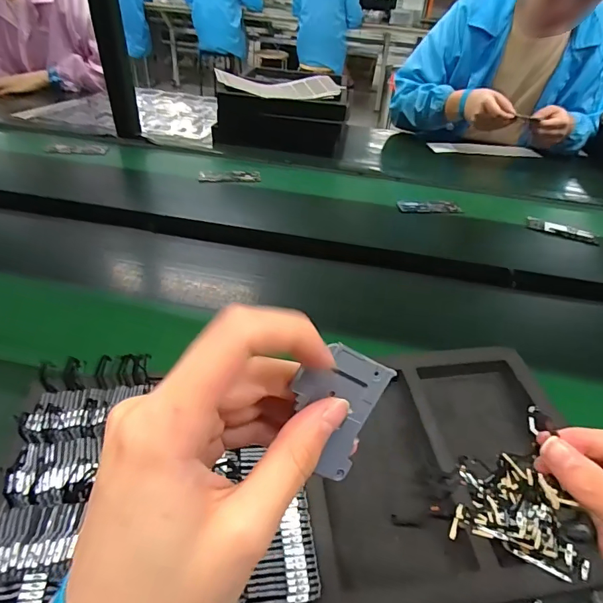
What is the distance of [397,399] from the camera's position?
415mm

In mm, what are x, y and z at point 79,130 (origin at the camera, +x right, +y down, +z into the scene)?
(-534, -413, 1021)

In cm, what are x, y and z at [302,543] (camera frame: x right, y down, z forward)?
(0.1, 16.9, 29.7)

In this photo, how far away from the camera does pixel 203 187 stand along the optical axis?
0.977 m

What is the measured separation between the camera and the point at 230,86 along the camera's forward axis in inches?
36.44

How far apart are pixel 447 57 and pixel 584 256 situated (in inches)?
22.42

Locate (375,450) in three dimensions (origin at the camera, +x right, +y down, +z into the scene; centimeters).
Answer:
(6.8, 13.8, 39.0)

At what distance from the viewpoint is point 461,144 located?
3.567 feet

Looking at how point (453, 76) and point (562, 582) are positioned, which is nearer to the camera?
point (562, 582)

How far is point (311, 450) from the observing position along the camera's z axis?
14.3 centimetres

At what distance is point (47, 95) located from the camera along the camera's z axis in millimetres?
1231

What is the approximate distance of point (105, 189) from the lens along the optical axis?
1.373 meters

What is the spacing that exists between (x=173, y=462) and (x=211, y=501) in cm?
1.8

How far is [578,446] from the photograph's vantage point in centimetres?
20.1

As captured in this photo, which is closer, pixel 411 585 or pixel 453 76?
pixel 411 585

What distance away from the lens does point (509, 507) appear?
344 mm

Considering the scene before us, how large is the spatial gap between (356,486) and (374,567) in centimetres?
6.6

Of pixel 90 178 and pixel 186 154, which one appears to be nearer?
pixel 186 154

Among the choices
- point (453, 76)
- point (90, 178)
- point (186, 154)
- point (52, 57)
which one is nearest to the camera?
point (186, 154)

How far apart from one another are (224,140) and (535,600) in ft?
3.135

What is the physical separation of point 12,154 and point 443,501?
55.17 inches

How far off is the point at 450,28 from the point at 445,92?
0.157 metres

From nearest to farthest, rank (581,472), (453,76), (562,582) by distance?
(581,472)
(562,582)
(453,76)
